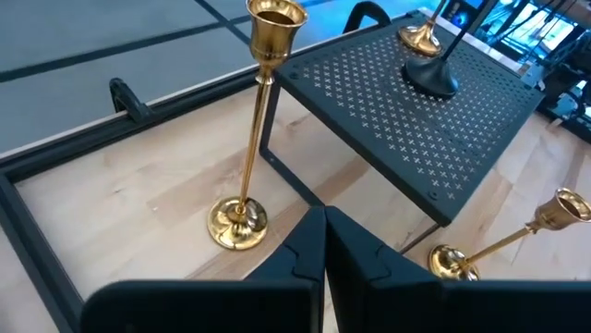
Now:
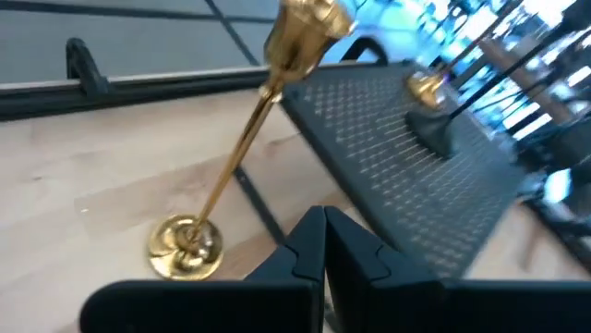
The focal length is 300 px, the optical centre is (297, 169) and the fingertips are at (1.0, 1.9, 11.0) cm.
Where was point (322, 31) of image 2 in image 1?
[285, 25]
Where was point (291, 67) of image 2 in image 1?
[272, 57]
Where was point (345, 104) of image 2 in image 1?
[342, 72]
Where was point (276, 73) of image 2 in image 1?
[263, 63]
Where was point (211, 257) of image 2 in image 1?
[257, 227]
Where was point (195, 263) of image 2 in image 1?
[247, 231]
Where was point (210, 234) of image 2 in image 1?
[254, 210]
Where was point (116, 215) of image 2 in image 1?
[179, 208]
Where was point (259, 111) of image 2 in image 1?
[260, 97]
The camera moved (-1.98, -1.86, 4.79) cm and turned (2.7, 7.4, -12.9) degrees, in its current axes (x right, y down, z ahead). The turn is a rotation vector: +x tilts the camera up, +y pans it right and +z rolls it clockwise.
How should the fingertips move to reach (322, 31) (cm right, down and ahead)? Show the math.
Same point in image 1: (285, 25)
Lens distortion: small
Without the rotation = (285, 25) rotated by (-2.7, -7.4, 12.9) degrees = (277, 38)
Disparity in x = 277 - 322 = -45 px
Pixels from centre = 277 - 297 = -20 px
Depth = (focal length * move right - pixels from centre * move ahead) / disparity = (300 * (-1.98) - (-20) * 4.79) / (-45) = (-594 - (-95.8)) / (-45) = -498.2 / (-45) = 11.1 cm
Right of the camera = (x - centre x) * depth / focal length = (322 - 297) * 11.1 / 300 = 0.9 cm
Down from the camera = (y - centre y) * depth / focal length = (31 - 169) * 11.1 / 300 = -5.1 cm
Offset = (right, down, depth) - fingertips = (0.9, -5.1, 11.1) - (1.0, 1.9, 11.0) = (-0.1, -7.0, 0.1) cm
Between the fingers? no
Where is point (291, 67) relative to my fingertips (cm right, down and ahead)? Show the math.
Same point in image 1: (272, 57)
Lens distortion: small
Without the rotation = (272, 57) rotated by (-2.7, -7.4, 12.9) degrees = (258, 64)
Disparity in x = 258 - 291 = -33 px
Pixels from centre = 258 - 297 = -39 px
Depth = (focal length * move right - pixels from centre * move ahead) / disparity = (300 * (-1.98) - (-39) * 4.79) / (-33) = (-594 - (-186.81)) / (-33) = -407.19 / (-33) = 12.3 cm
Right of the camera = (x - centre x) * depth / focal length = (291 - 297) * 12.3 / 300 = -0.2 cm
Down from the camera = (y - centre y) * depth / focal length = (67 - 169) * 12.3 / 300 = -4.2 cm
Offset = (right, down, depth) - fingertips = (-0.2, -4.2, 12.3) - (1.0, 1.9, 11.0) = (-1.2, -6.1, 1.3) cm
Between the fingers? no
